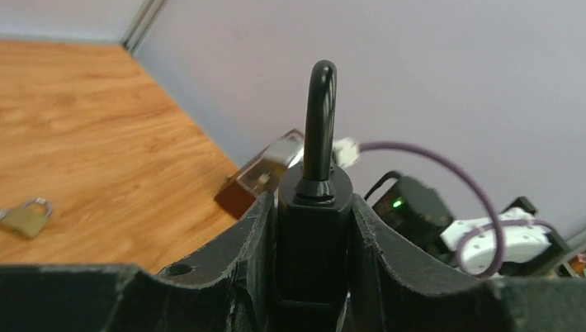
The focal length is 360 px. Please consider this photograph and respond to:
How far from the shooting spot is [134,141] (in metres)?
0.661

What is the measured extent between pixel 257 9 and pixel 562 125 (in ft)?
2.209

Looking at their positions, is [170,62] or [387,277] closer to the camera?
[387,277]

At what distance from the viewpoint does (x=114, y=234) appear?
510mm

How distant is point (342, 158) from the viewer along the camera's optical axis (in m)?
0.276

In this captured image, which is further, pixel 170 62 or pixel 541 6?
pixel 170 62

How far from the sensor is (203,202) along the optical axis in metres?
0.677

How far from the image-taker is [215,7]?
0.817 m

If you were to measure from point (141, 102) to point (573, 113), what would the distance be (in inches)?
33.83

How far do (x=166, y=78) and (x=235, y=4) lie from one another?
0.846ft

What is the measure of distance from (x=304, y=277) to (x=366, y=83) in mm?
691

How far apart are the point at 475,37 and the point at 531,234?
409 millimetres

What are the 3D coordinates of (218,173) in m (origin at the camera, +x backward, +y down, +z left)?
(-0.772, 0.015, 0.158)

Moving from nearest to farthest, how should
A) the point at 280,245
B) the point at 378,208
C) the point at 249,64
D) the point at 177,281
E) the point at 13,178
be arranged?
the point at 177,281, the point at 280,245, the point at 378,208, the point at 13,178, the point at 249,64

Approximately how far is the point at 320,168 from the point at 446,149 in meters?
0.706

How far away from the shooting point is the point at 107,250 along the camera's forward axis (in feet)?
1.601

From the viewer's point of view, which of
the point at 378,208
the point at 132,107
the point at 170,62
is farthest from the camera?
the point at 170,62

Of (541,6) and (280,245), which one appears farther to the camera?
(541,6)

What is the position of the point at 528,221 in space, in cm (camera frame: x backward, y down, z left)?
(-45.8, 7.5, -31.6)

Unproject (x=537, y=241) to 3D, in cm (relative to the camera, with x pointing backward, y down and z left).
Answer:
(-43.9, 9.8, -31.5)

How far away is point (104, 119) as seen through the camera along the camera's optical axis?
2.135 feet

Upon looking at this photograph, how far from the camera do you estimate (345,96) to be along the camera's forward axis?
77.8cm

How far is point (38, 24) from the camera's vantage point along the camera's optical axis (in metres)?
0.677
